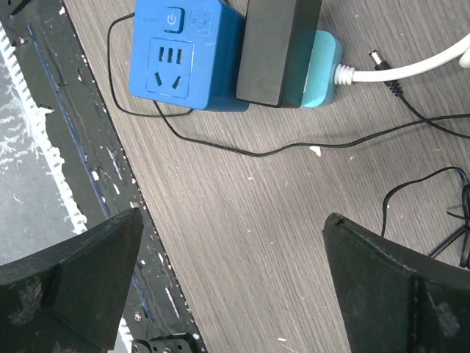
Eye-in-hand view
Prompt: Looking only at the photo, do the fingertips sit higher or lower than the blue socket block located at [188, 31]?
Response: lower

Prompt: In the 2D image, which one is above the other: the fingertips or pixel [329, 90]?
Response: pixel [329, 90]

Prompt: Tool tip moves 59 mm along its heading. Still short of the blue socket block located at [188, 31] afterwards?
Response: yes

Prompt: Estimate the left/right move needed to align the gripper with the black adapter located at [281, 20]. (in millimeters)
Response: 27 mm right

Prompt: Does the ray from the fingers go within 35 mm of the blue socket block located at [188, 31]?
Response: no

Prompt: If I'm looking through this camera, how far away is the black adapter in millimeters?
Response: 167 mm

